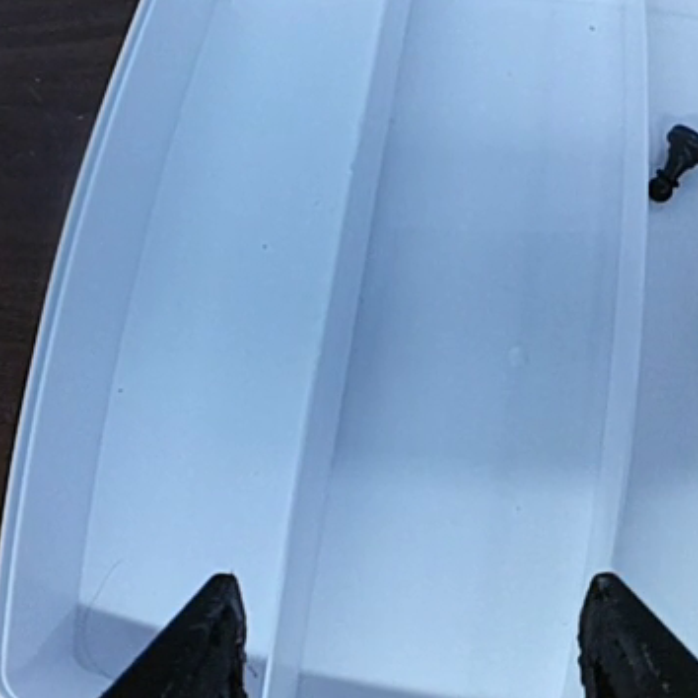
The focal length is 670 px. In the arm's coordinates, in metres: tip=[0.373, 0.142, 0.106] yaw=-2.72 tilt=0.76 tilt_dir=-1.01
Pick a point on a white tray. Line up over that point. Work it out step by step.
White tray: pixel (377, 363)
Going straight down, the gripper lands at: (455, 550)
Offset right in the image ≈ -0.021 m
Offset up in the image ≈ 0.056 m
Image right, in the arm's axes = (cos(yaw), sin(yaw)) = (cos(-2.72), sin(-2.72)) = (-0.912, -0.409)
Image up, in the arm's axes = (-sin(yaw), cos(yaw)) = (0.409, -0.912)
Move = offset right × image right + offset up × image up = -0.021 × (-0.912, -0.409) + 0.056 × (0.409, -0.912) = (0.042, -0.042) m
Goal = tip + move = (0.373, 0.142) + (0.042, -0.042) = (0.415, 0.100) m
Length of the move = √(0.042² + (-0.042)²) = 0.059 m
Already lined up (within 0.02 m)? 0.059 ≥ 0.02, so no
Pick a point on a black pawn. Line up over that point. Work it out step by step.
Black pawn: pixel (689, 146)
Going straight down, the gripper lands at: (455, 550)
Offset right in the image ≈ 0.078 m
Offset up in the image ≈ 0.115 m
Image right, in the arm's axes = (cos(yaw), sin(yaw)) = (cos(-2.72), sin(-2.72)) = (-0.912, -0.409)
Image up, in the arm's axes = (-sin(yaw), cos(yaw)) = (0.409, -0.912)
Move = offset right × image right + offset up × image up = 0.078 × (-0.912, -0.409) + 0.115 × (0.409, -0.912) = (-0.024, -0.137) m
Goal = tip + move = (0.373, 0.142) + (-0.024, -0.137) = (0.349, 0.005) m
Length of the move = √((-0.024)² + (-0.137)²) = 0.139 m
Already lined up (within 0.02 m)? 0.139 ≥ 0.02, so no
